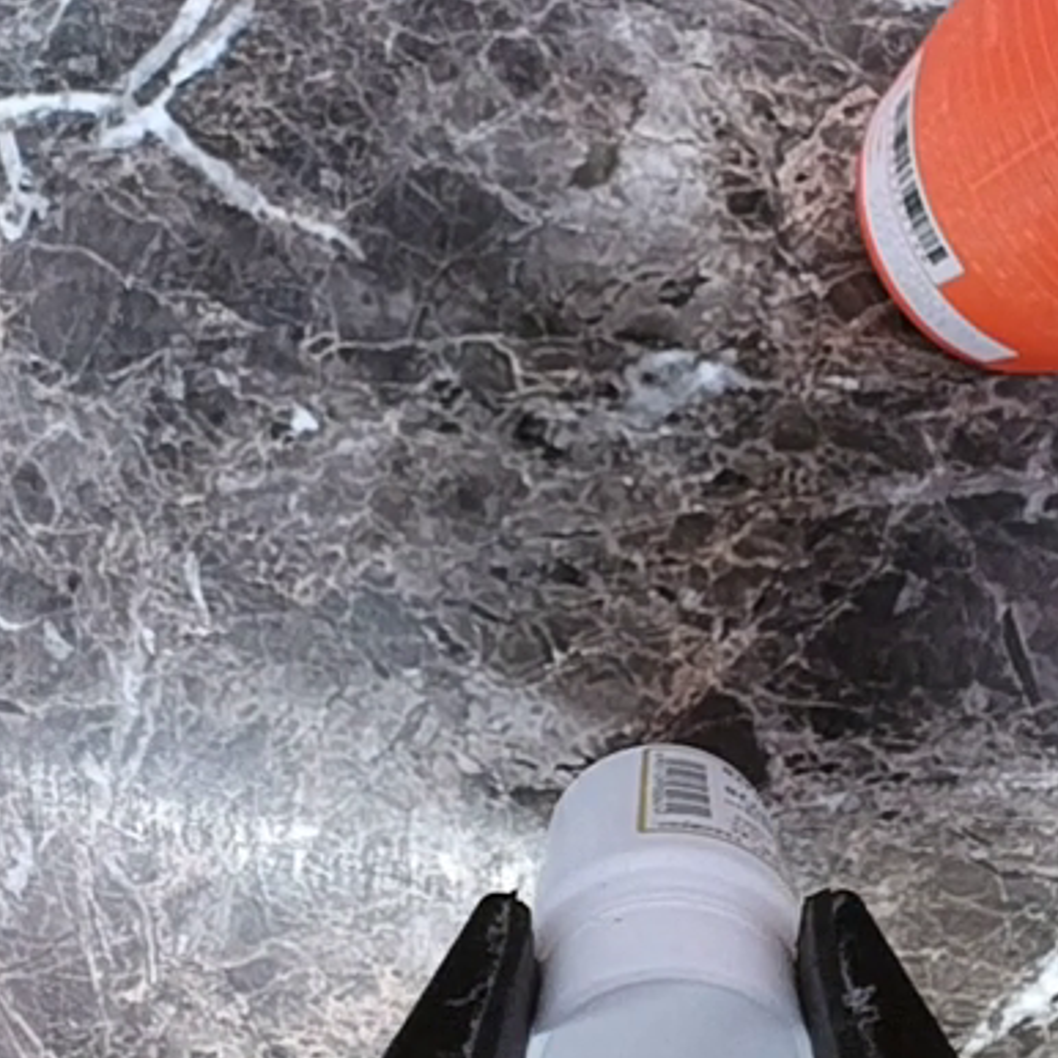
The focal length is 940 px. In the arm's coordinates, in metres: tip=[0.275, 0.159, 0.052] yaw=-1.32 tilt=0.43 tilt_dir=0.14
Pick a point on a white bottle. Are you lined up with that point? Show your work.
White bottle: at (670, 908)
Spot straight below the gripper: (669, 936)
Error right in the picture ≈ 0.000 m
Error up in the picture ≈ 0.008 m
Picture right, in the arm's axes = (cos(yaw), sin(yaw)) = (cos(-1.32), sin(-1.32)) = (0.248, -0.969)
Picture up, in the arm's axes = (-sin(yaw), cos(yaw)) = (0.969, 0.248)
Move = error right × picture right + error up × picture up = 0.000 × (0.248, -0.969) + 0.008 × (0.969, 0.248) = (0.008, 0.002) m
Target = tip + move = (0.275, 0.159) + (0.008, 0.002) = (0.283, 0.161) m
Distance to move = √(0.008² + 0.002²) = 0.008 m
Lined up (within 0.02 m)? 0.008 < 0.02, so yes
